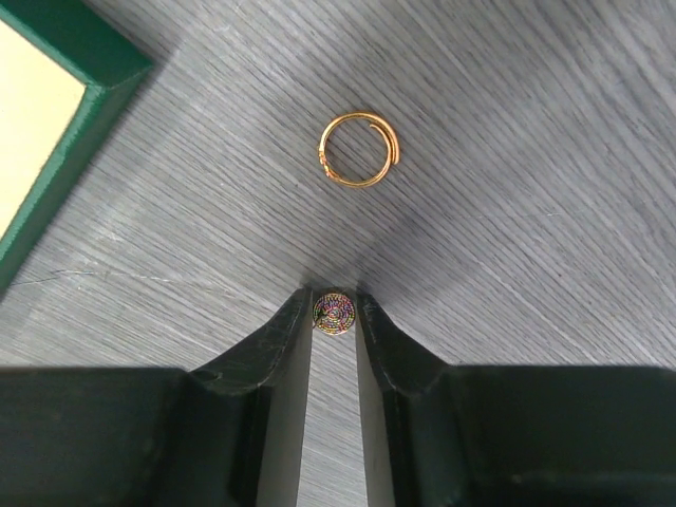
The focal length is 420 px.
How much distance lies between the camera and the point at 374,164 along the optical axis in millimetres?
117

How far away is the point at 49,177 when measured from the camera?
9.9cm

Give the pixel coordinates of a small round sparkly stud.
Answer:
(335,313)

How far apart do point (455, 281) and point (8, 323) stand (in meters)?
0.178

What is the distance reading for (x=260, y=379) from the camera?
0.072 meters

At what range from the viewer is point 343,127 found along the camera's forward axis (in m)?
0.111

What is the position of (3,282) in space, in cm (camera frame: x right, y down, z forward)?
(-11.6, 1.0, 14.1)

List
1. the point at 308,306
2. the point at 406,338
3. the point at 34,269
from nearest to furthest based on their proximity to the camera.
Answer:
the point at 406,338, the point at 308,306, the point at 34,269

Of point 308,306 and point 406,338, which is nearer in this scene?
point 406,338

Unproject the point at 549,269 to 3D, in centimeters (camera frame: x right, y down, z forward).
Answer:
(7.0, 0.6, 13.7)

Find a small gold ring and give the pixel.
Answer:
(359, 151)

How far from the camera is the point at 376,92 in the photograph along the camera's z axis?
0.105m

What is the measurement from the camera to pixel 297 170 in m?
0.120

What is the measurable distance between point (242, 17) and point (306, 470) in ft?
0.732

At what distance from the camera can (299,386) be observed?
100mm

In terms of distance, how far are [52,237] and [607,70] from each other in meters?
0.172

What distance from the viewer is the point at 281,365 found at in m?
0.080

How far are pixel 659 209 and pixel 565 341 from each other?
2.36 inches
